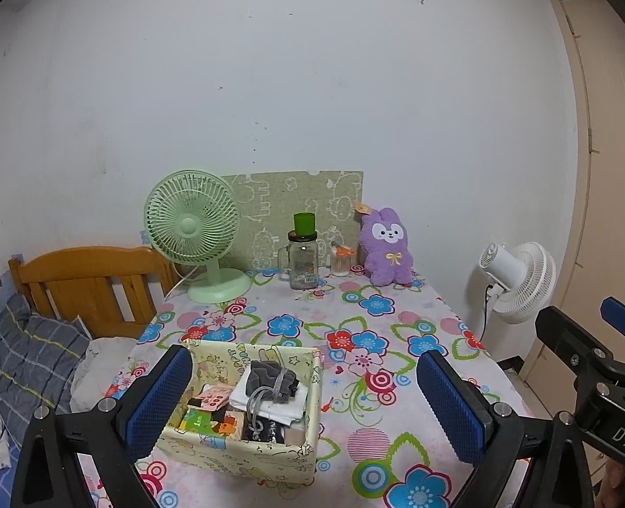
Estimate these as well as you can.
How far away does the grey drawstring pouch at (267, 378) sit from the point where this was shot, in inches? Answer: 11.3
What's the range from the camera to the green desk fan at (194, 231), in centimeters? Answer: 51.9
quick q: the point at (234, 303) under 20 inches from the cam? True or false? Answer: false
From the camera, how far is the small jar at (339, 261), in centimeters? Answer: 74.1
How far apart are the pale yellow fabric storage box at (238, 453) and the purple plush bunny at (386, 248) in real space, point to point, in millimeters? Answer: 594
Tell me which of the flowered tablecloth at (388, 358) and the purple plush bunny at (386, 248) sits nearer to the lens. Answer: flowered tablecloth
